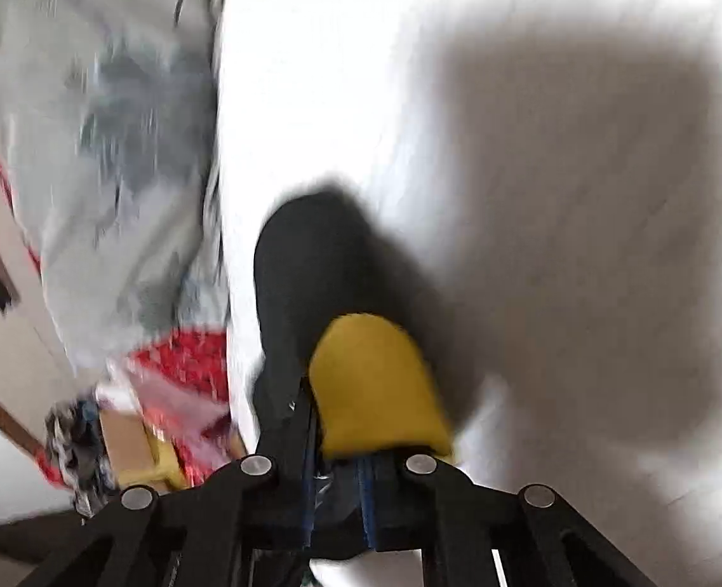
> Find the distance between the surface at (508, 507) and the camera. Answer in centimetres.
6.5cm.
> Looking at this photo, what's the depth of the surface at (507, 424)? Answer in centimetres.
13.0cm.
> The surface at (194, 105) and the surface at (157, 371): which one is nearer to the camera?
The surface at (194, 105).
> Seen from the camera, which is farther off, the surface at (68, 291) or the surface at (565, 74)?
The surface at (68, 291).
